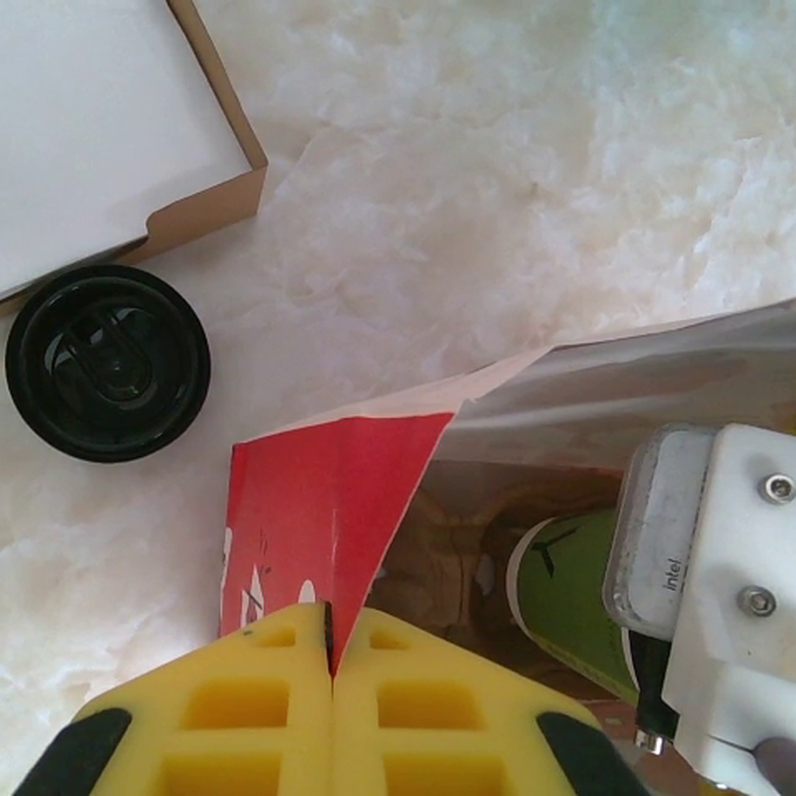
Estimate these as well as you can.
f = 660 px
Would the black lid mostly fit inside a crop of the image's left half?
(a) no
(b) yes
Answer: b
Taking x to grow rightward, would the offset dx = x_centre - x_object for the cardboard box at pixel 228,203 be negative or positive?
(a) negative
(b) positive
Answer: b
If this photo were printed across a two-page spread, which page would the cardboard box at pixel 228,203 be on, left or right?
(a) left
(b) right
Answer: a
